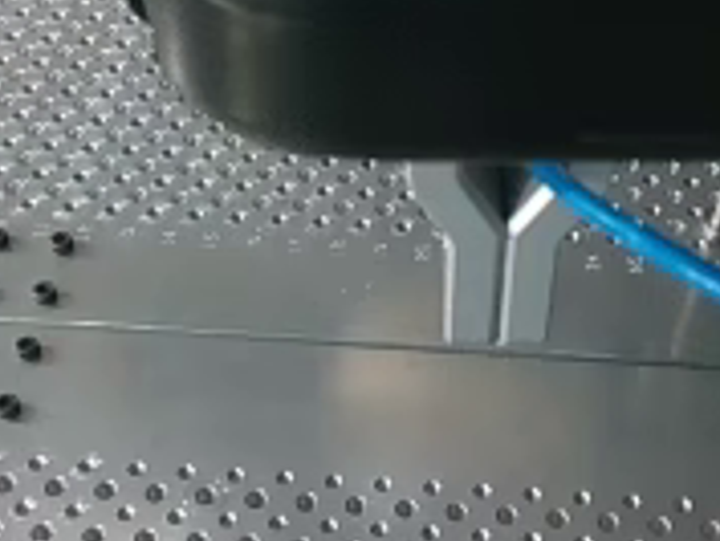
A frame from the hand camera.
- What's the depth to pixel (x=364, y=294)? No need to be exact.
- About 56cm
- How far does pixel (x=115, y=213) lie from the point of view of this shot? No need to be exact.
- About 59cm
- Estimate the camera's range to pixel (x=416, y=376). No need to be exact.
- About 53cm
- Which would the camera see as farther away: pixel (x=46, y=132) or pixel (x=30, y=530)?
- Pixel (x=46, y=132)
